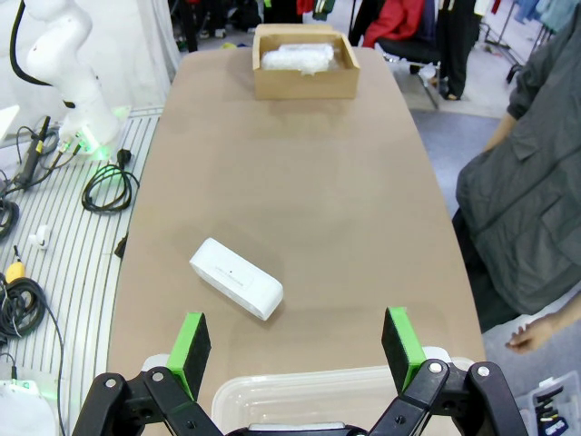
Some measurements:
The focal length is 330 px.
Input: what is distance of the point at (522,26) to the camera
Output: 344 cm
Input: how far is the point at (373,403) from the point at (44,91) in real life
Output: 241 cm
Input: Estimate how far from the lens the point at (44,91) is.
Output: 162 cm
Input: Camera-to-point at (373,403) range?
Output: 41 cm
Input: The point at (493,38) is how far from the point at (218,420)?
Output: 443 cm
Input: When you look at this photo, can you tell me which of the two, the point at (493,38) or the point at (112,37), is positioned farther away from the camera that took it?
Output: the point at (493,38)
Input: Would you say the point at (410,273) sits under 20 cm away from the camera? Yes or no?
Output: no
